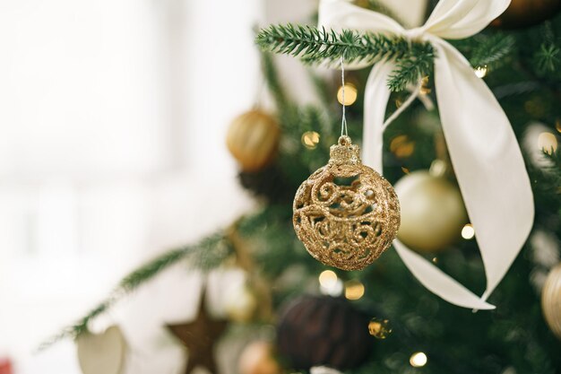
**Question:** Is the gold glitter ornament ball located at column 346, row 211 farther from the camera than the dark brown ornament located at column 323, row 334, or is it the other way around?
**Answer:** The dark brown ornament

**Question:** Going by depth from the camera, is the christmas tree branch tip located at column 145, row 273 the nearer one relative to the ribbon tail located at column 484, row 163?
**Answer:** No

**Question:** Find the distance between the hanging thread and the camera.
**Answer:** 19.6 in

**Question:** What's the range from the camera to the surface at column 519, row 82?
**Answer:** 26.3 in

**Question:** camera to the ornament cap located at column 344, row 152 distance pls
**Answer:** 19.6 in

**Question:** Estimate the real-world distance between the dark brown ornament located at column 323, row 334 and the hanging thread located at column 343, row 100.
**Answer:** 9.0 in

